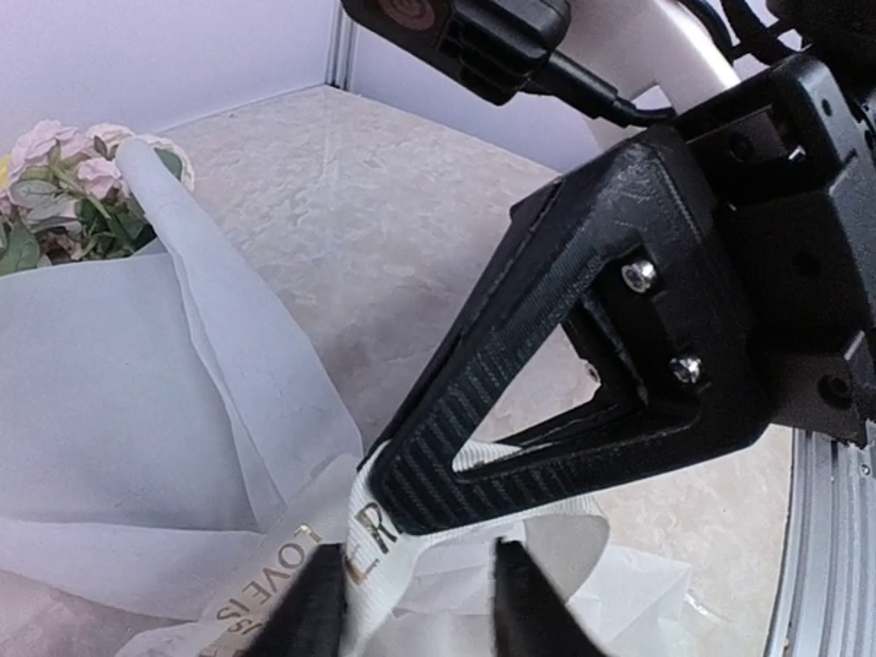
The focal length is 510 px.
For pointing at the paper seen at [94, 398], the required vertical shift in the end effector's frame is down.
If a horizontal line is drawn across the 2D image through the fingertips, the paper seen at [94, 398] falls above it.
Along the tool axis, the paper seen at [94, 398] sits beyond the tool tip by 98 mm.
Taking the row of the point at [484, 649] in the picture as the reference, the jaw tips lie above it.
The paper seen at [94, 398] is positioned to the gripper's left.
